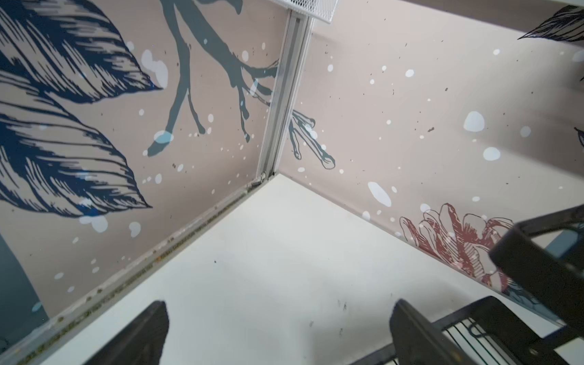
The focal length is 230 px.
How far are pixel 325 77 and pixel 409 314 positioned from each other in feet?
1.559

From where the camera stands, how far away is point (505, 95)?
39.0 cm

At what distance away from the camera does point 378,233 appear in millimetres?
494

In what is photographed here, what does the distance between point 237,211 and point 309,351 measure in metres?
0.235

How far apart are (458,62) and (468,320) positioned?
373 millimetres

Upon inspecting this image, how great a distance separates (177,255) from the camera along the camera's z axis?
323mm

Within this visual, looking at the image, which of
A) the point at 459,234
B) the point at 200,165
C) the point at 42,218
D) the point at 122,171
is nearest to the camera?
the point at 42,218

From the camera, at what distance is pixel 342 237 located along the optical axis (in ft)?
1.480

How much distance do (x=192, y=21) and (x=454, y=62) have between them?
0.411 metres

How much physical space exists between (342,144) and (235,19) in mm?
312

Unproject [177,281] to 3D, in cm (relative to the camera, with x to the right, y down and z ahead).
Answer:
(-15.1, 12.1, 29.5)

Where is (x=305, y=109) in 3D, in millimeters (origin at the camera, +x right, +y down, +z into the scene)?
(30, -157, 530)

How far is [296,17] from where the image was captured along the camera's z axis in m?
0.433

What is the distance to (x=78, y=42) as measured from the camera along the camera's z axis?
0.184m

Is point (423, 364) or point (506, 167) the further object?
point (506, 167)

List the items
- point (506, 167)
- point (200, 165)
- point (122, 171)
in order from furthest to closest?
point (506, 167) > point (200, 165) > point (122, 171)

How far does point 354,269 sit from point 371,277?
0.029 m

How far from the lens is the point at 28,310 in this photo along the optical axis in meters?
0.236

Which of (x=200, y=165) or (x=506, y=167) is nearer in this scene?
(x=200, y=165)

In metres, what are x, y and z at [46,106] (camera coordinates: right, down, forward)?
(-0.210, -0.061, 0.183)

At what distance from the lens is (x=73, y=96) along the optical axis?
19.6 centimetres

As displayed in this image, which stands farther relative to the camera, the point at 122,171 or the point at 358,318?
the point at 358,318

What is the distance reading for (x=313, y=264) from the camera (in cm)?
38.1
